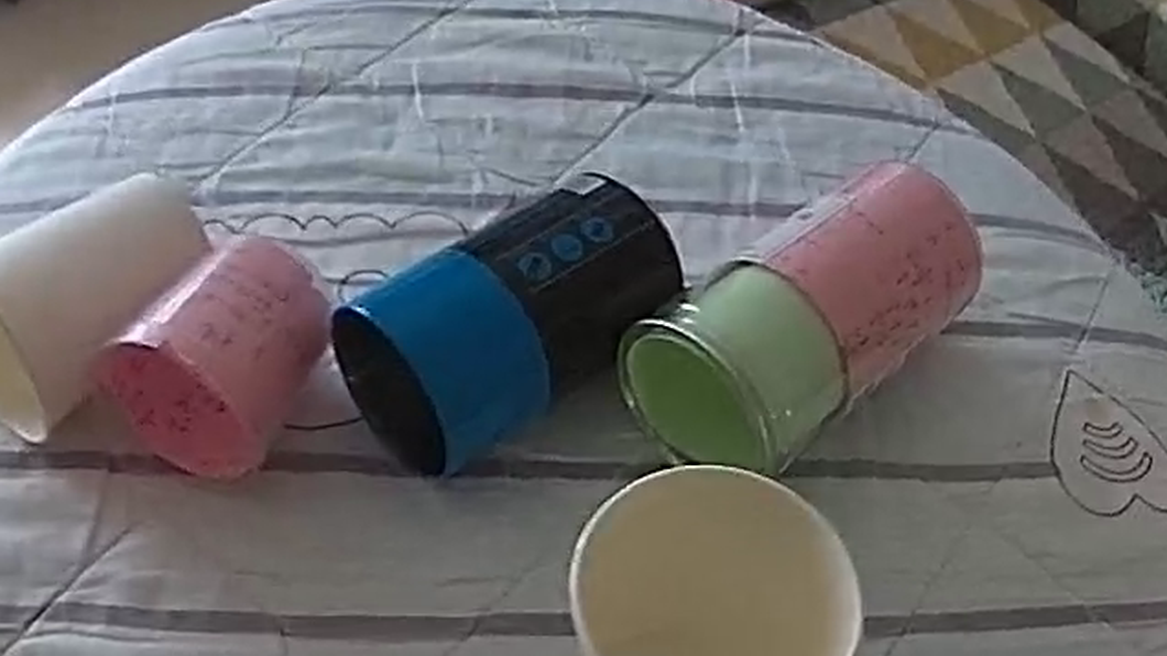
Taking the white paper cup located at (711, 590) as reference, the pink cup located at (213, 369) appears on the left side in the photo.
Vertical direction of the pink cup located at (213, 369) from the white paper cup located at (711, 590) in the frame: up
